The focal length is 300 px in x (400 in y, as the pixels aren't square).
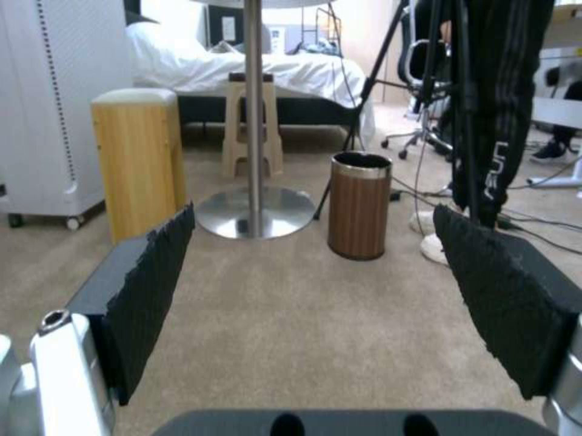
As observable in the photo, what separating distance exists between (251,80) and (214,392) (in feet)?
3.009

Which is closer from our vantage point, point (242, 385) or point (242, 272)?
point (242, 385)

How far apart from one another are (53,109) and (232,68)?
4.121 ft

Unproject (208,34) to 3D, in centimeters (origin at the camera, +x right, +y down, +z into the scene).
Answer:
(-142.5, -235.6, 508.1)

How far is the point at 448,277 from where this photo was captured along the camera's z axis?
1.000 m

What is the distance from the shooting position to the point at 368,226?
3.369 feet

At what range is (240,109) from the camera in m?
1.941

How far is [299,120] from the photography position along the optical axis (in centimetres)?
226.6

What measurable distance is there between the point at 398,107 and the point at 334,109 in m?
3.193

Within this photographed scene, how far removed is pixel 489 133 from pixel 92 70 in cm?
154.9

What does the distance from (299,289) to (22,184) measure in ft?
3.700

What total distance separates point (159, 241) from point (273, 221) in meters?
1.176

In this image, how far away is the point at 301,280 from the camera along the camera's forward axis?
95.9 cm

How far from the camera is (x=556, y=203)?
1574mm

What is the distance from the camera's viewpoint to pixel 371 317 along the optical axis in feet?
2.725

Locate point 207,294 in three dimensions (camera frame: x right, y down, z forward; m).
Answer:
(-0.252, 0.180, 0.886)

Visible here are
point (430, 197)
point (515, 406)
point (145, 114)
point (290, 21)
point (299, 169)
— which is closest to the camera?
point (515, 406)

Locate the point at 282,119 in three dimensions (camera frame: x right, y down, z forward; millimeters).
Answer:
(-67, -554, 2259)

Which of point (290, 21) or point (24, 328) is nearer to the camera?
point (24, 328)

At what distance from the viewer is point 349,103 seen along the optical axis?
2.172 m

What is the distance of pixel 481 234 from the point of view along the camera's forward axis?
96 millimetres

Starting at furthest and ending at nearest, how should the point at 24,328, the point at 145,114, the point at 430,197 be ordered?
the point at 430,197 → the point at 145,114 → the point at 24,328

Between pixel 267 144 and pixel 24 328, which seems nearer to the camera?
pixel 24 328
